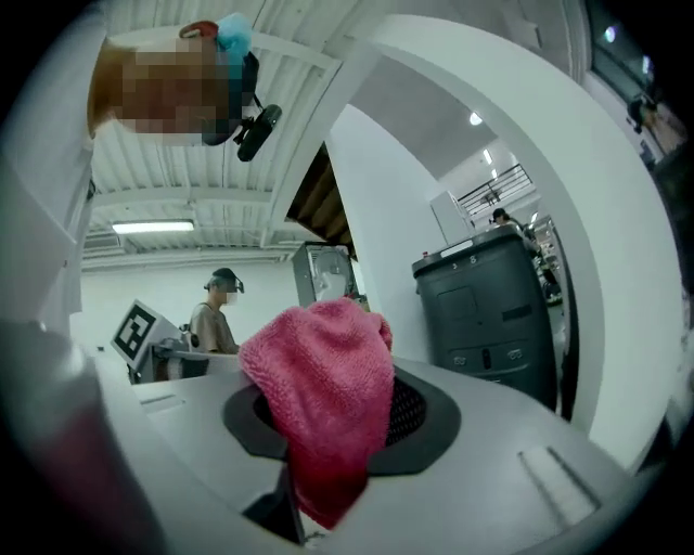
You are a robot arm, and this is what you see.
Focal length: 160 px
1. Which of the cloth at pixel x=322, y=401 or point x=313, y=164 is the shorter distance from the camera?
Looks like the cloth at pixel x=322, y=401.
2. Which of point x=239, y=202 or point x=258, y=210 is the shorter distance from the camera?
Looks like point x=239, y=202.
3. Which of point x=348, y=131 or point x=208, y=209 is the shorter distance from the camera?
Looks like point x=348, y=131.
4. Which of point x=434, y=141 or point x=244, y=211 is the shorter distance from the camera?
Looks like point x=244, y=211.
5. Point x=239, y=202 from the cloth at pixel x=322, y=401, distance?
~240 centimetres
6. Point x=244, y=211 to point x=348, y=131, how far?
Roughly 185 centimetres.
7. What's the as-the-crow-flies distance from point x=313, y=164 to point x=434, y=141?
About 394 centimetres.
